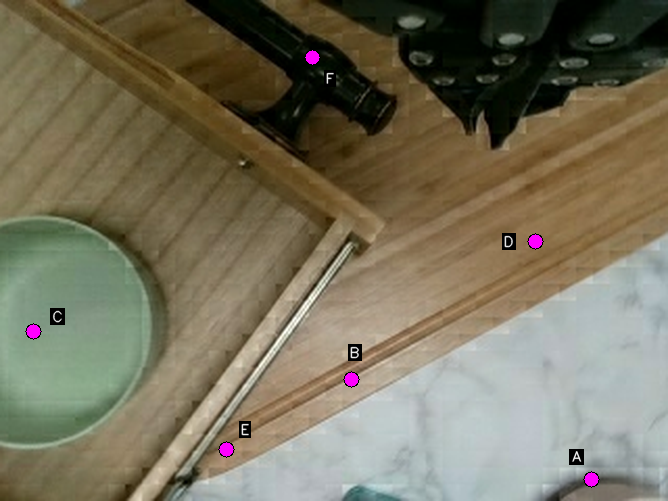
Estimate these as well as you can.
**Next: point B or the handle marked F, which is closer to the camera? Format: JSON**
{"value": "handle marked F"}

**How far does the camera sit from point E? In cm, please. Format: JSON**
{"value_cm": 38.6}

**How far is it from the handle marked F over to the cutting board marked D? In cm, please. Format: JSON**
{"value_cm": 18.0}

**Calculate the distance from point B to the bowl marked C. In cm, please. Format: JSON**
{"value_cm": 18.3}

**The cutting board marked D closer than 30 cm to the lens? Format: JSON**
{"value": false}

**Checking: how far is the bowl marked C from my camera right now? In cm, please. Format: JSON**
{"value_cm": 37.1}

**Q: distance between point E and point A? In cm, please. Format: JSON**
{"value_cm": 22.6}

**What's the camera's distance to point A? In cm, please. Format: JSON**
{"value_cm": 39.8}

